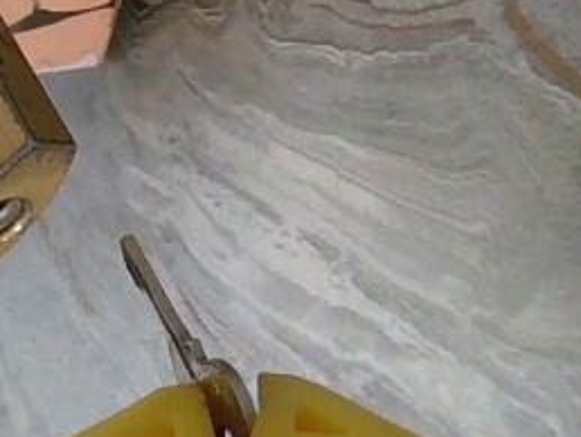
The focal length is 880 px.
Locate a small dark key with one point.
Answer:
(167,307)

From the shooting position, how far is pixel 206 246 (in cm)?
21.3

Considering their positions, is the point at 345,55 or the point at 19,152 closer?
the point at 19,152

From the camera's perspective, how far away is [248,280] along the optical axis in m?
0.196

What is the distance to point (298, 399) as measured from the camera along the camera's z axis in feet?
0.294

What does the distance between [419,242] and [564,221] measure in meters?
0.030

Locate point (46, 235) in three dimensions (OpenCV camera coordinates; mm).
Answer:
(-95, 6, 339)

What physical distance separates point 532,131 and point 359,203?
0.043 metres

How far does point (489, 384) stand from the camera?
0.134 m

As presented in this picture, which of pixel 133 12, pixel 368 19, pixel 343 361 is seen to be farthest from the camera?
pixel 133 12

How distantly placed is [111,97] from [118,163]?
0.020 metres

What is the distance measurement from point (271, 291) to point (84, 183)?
125 millimetres

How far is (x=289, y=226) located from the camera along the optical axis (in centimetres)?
17.7

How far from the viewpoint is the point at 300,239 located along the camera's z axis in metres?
0.174

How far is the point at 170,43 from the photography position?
0.215 meters

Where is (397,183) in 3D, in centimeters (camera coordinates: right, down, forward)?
(1.7, -0.6, 14.5)

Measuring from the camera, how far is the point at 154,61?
0.225m

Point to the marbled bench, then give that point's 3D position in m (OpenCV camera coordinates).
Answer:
(577, 10), at (0.035, -0.026, 0.109)

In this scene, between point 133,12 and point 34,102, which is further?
point 133,12
